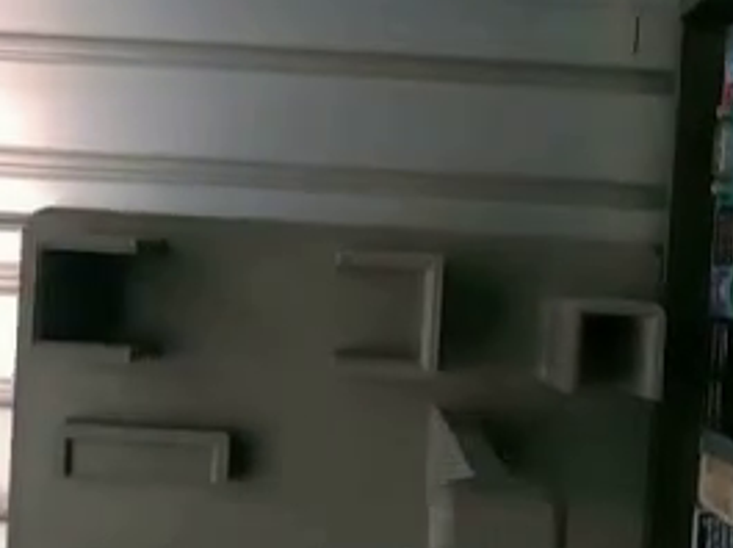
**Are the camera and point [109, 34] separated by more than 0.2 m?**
yes

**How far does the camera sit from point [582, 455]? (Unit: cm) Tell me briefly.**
The distance between the lens and point [582, 455] is 36.9 cm.

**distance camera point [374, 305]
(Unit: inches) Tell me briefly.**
Point [374, 305] is at a depth of 14.5 in.

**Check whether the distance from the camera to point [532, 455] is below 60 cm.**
yes

